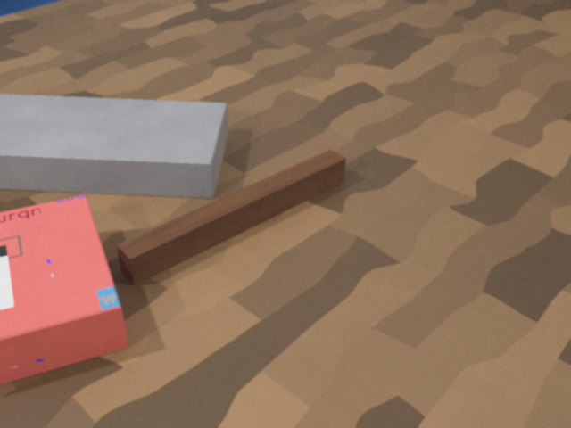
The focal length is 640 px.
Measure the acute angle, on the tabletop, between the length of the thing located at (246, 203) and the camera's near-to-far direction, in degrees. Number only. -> 49
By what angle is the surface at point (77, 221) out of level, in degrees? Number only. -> 0
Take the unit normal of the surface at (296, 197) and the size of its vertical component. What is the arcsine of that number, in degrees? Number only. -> 0
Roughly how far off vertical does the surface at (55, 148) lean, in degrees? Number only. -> 90
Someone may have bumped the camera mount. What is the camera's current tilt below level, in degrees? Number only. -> 37
